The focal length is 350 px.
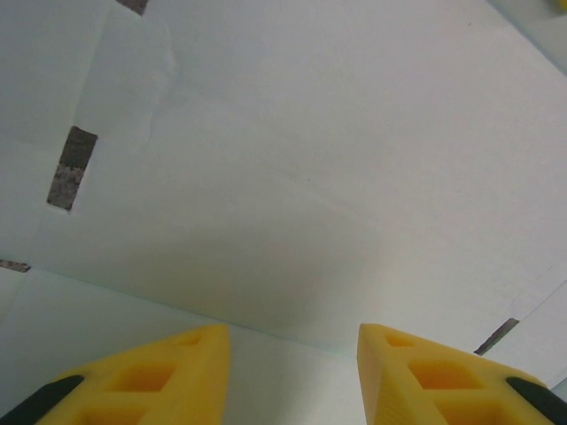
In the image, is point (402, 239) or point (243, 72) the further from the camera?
point (402, 239)

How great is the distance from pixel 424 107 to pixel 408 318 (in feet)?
0.220

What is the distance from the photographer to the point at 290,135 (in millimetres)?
80

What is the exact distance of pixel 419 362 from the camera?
0.069m

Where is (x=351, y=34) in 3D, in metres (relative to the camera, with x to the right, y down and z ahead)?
(0.013, -0.038, 0.073)

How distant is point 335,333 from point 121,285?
0.065 m

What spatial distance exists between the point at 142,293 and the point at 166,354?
0.080 feet

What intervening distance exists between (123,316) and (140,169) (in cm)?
3.9

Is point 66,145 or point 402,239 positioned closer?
point 66,145

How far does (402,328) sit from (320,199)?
2.25 inches

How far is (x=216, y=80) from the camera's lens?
2.86 inches

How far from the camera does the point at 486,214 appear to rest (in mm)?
101

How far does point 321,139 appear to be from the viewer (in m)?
0.082

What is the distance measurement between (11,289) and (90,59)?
0.056 metres

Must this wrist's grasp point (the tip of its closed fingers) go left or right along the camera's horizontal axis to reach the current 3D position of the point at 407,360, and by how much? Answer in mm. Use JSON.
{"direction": "right", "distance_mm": 23}

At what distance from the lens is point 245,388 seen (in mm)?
101

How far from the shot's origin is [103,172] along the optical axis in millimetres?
76

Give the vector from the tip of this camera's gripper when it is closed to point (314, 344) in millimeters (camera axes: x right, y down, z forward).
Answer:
(7, 7, 19)

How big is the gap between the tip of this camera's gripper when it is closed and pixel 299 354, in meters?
0.020

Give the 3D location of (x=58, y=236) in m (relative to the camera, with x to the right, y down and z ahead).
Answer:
(-0.053, 0.006, 0.080)

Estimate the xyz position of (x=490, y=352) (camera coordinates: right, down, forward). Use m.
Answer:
(0.077, 0.053, 0.130)

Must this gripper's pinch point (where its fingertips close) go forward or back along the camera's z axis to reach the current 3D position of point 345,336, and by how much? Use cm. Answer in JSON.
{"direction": "forward", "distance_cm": 1.9}

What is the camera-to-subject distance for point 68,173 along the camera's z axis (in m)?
0.075

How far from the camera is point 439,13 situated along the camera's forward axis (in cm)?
7.4

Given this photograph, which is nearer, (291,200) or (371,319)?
(291,200)
